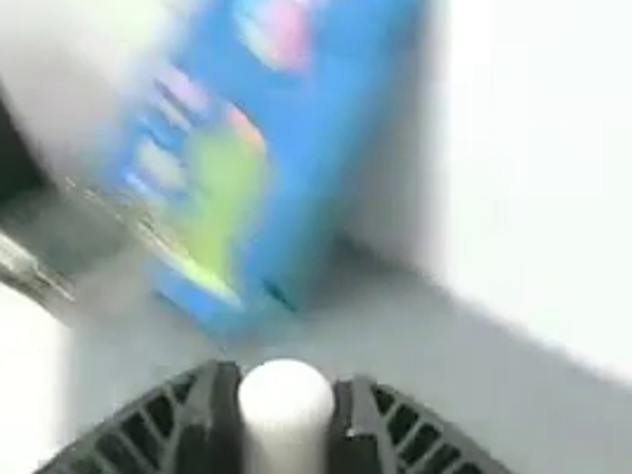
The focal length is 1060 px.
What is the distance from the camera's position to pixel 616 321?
64.2 cm

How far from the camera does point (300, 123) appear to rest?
0.686 metres

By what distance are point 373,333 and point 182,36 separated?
26.6cm

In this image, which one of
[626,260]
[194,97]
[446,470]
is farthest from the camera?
[194,97]

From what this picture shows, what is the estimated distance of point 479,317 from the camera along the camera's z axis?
0.713 metres

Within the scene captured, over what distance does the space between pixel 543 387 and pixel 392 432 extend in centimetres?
54.5

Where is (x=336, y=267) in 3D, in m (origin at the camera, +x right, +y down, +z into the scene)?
(0.015, 0.022, 0.772)

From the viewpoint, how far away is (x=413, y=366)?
2.185 ft

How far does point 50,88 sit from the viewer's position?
1126 millimetres

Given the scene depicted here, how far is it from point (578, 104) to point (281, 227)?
202mm

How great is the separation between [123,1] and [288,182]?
372 millimetres

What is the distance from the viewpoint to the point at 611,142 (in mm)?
602

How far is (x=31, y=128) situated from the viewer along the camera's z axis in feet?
3.906

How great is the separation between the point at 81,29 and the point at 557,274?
0.580 metres

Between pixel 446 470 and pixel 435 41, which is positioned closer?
pixel 446 470

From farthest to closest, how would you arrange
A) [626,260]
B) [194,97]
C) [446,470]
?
[194,97] → [626,260] → [446,470]

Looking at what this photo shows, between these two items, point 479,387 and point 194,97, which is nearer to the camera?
point 479,387

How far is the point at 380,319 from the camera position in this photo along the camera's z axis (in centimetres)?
71.0

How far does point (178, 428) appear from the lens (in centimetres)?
11.5

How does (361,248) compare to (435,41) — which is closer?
(435,41)

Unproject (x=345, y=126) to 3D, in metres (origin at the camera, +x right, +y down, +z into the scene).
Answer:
(0.019, -0.071, 0.676)

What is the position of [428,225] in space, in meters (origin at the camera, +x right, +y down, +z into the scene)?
(0.078, -0.008, 0.741)

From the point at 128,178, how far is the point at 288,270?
166mm
